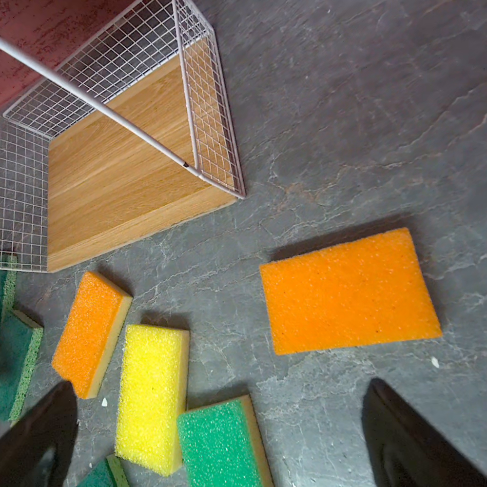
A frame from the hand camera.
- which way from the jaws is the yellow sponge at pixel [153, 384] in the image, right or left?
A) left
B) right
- A
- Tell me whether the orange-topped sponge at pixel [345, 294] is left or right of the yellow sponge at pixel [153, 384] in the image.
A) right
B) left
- A
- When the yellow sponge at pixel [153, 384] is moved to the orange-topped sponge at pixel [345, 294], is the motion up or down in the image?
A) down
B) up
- B
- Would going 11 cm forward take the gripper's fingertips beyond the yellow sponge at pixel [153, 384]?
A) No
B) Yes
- A
